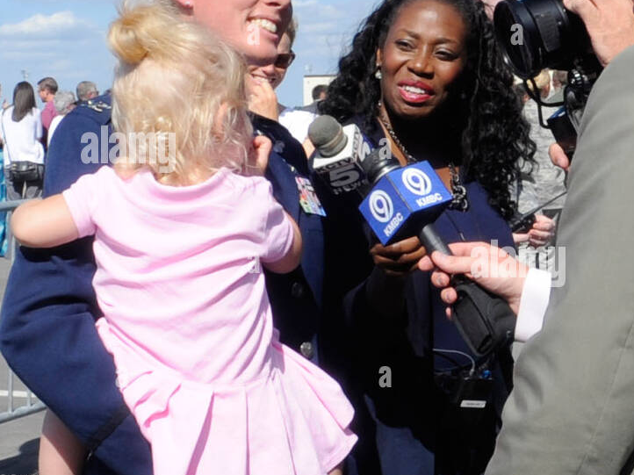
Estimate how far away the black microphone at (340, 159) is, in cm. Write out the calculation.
Opposite edges: (332, 117), (332, 192)
Actual span parallel to the image plane: about 14.1 cm
Span in the image = 192 - 117 = 75 px
Focal length: about 1440 px
Depth = focal length * actual span / span in the image = 1440 * 14.1 / 75 = 270.7 cm
